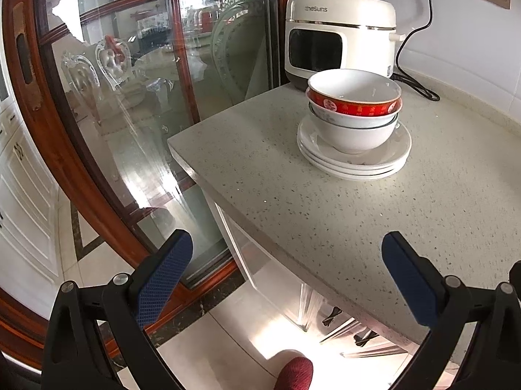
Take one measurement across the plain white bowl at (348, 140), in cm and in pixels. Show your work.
Physical span ≈ 8.2 cm
Opposite edges: (316, 129), (389, 137)
Span in the image = sqrt((389 - 316)^2 + (137 - 129)^2) = 73 px
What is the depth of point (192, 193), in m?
0.628
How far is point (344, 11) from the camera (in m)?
0.308
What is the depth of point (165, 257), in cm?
7.7
